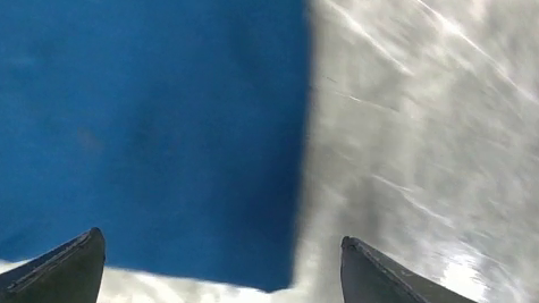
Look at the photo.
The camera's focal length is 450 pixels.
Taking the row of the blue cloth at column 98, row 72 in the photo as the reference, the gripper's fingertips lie below it.
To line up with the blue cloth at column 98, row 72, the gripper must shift left.
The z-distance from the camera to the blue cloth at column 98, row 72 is 10.3 inches.
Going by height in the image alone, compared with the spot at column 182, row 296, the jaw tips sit higher.
